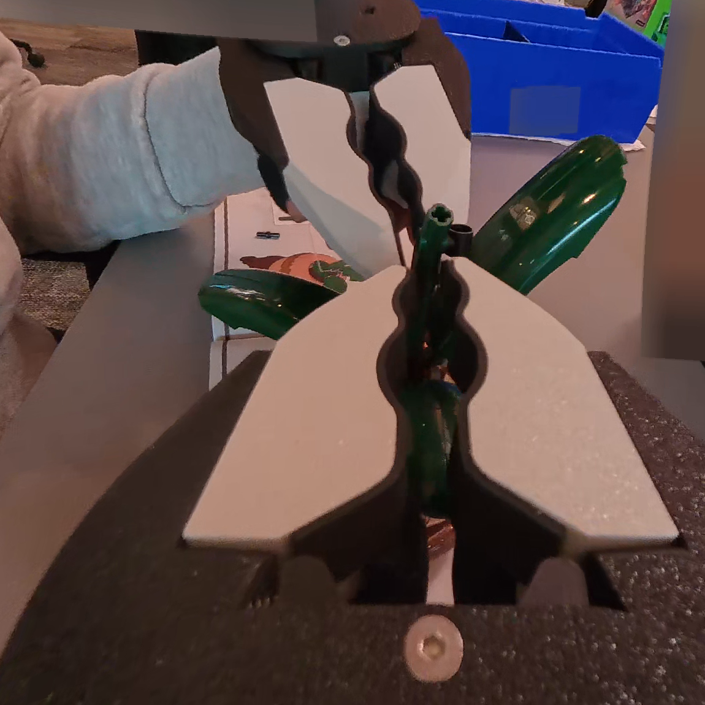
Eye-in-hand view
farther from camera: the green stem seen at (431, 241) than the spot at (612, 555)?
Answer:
yes
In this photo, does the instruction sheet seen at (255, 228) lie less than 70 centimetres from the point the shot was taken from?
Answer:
yes
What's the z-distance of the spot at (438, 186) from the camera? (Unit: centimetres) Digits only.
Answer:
15.4
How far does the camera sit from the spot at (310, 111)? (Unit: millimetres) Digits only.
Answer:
169
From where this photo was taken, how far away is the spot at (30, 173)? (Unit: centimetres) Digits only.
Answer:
32.8
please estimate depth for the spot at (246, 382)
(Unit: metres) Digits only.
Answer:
0.092
